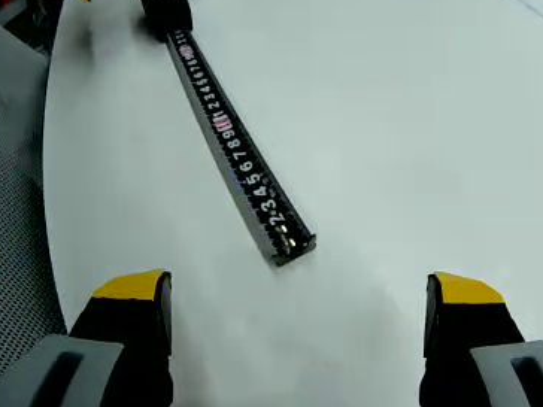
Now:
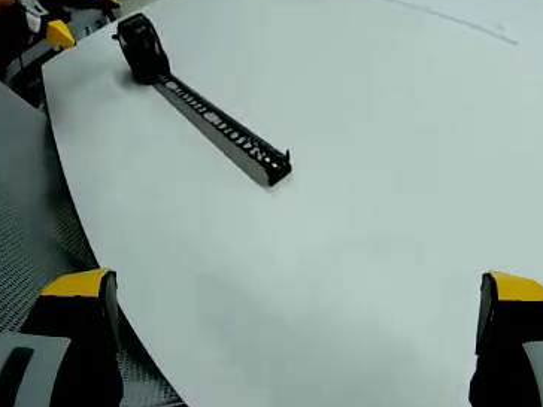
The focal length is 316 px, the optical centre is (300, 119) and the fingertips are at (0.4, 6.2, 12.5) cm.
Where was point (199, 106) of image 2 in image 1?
[203, 82]
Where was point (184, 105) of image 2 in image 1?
[192, 80]
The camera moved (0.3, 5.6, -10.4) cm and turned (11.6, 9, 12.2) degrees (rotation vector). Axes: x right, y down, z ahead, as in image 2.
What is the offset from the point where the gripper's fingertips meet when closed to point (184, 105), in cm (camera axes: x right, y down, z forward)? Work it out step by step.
Same point in image 1: (192, 80)
Lens distortion: small
Without the rotation = (192, 80) rotated by (-11.6, -9, -12.2) degrees = (133, 174)
Disparity in y = 174 − 105 = 69 px
Pixels from centre = 174 − 119 = 55 px
Depth = (focal length × move down − pixels from centre × move ahead) / disparity = (316 × 5.6 − 55 × (-10.4)) / 69 = (1769.6 − (-572)) / 69 = 2341.6 / 69 = 33.9 cm
Right of the camera ≈ -13.1 cm
Down from the camera ≈ -1.6 cm
Offset = (right, down, depth) − fingertips = (-13.1, -1.6, 33.9) − (0.4, 6.2, 12.5) = (-13.5, -7.8, 21.4) cm
If I closed now, would that point be between the fingertips? no
